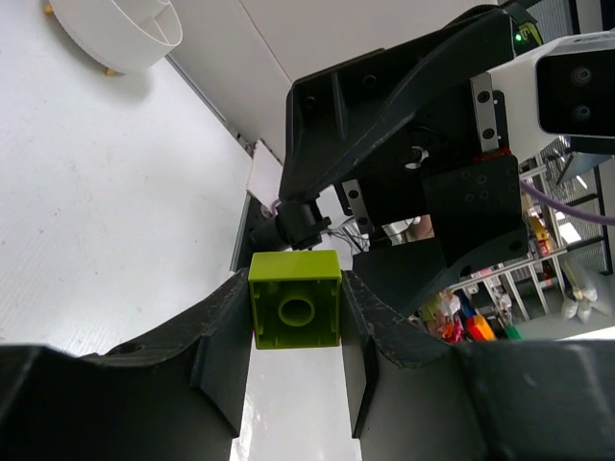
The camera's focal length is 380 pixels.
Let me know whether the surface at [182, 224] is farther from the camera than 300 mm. Yep
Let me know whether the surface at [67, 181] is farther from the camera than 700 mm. Nope
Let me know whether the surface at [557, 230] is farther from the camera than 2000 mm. Yep
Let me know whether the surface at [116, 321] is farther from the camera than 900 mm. Nope
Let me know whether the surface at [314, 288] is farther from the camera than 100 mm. Yep
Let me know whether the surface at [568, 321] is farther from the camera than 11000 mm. Nope
